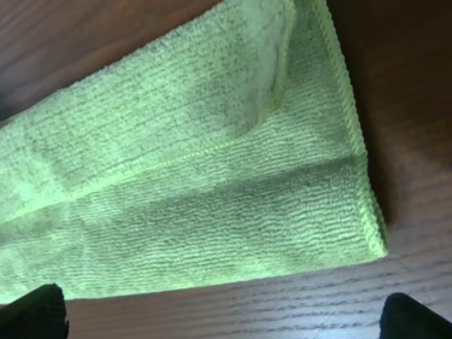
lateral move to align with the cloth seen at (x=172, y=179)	2 centimetres left
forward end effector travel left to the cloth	9 centimetres
